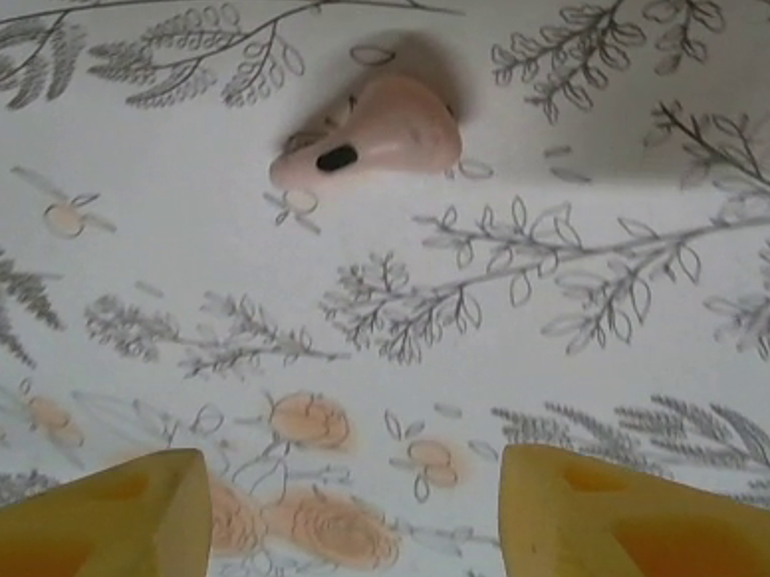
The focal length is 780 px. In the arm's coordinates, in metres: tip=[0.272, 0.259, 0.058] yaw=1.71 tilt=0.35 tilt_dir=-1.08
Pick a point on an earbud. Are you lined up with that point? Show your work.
Earbud: at (372, 133)
Going straight down, the gripper lands at: (438, 258)
Offset right in the image ~ -0.008 m
Offset up in the image ~ 0.029 m
Image right, in the arm's axes = (cos(yaw), sin(yaw)) = (cos(1.71), sin(1.71)) = (-0.139, 0.990)
Image up, in the arm's axes = (-sin(yaw), cos(yaw)) = (-0.990, -0.139)
Move = offset right * image right + offset up * image up = -0.008 * (-0.139, 0.990) + 0.029 * (-0.990, -0.139) = (-0.028, -0.012) m
Target = tip + move = (0.272, 0.259) + (-0.028, -0.012) = (0.244, 0.247) m
Distance to move = sqrt((-0.028)**2 + (-0.012)**2) = 0.030 m
Lined up (within 0.02 m)? 0.030 >= 0.02, so no
